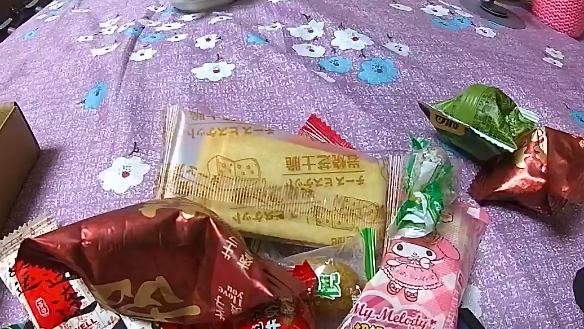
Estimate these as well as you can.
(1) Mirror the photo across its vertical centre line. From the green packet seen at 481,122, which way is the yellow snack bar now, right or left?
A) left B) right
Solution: B
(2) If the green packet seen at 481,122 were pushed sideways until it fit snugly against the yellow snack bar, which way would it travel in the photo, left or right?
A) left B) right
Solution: A
